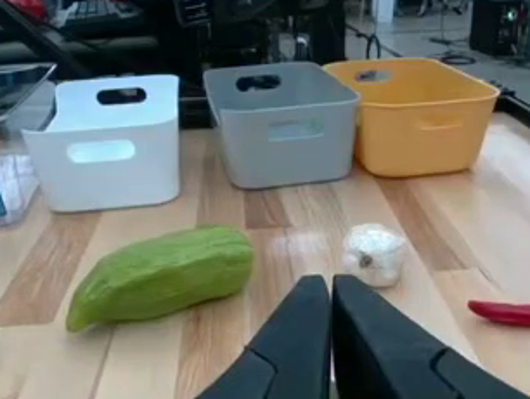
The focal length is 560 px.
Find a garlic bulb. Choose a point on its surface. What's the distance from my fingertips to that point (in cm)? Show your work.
Where the fingertips would meet: at (330, 302), depth ~ 10.9 cm
Garlic bulb: at (374, 245), depth ~ 37.8 cm
Forward = object depth - fingertip depth = 37.8 - 10.9 = 26.9 cm
Right of the fingertips ~ 5.6 cm
Down from the fingertips ~ 0.8 cm
Distance = sqrt(forward**2 + right**2 + down**2) = sqrt(26.9**2 + 5.6**2 + 0.8**2) = 27.5 cm
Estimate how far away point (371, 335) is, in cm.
7.8
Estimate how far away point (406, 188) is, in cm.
54.4
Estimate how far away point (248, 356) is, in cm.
7.1
